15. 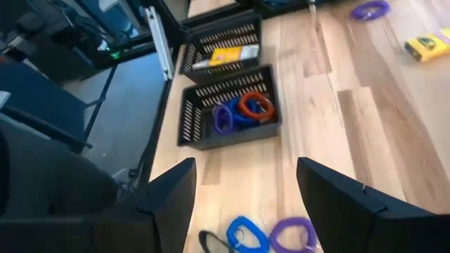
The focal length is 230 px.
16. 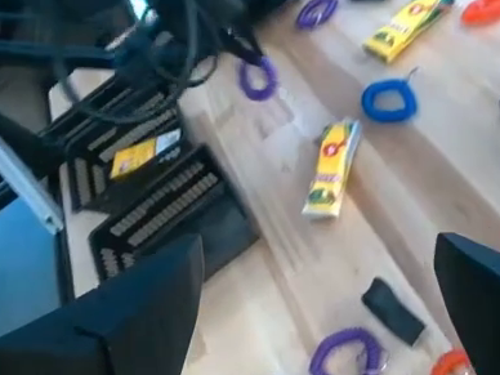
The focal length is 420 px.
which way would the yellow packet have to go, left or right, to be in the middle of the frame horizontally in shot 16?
Left.

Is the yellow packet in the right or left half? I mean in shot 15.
Right.

